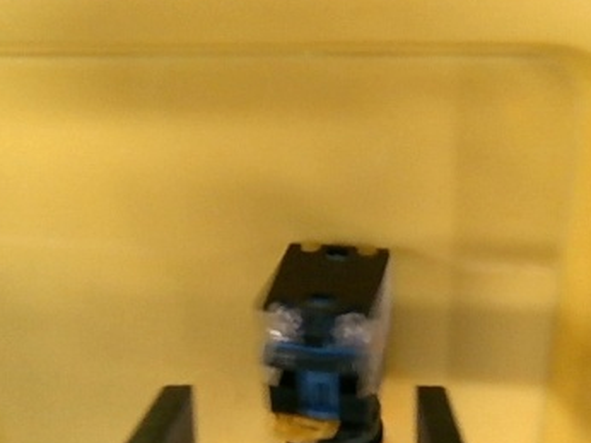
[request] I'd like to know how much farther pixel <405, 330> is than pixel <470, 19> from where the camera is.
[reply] 2.7 inches
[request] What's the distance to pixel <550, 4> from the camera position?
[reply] 4.9 inches
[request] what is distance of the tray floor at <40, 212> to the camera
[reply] 8.2 inches
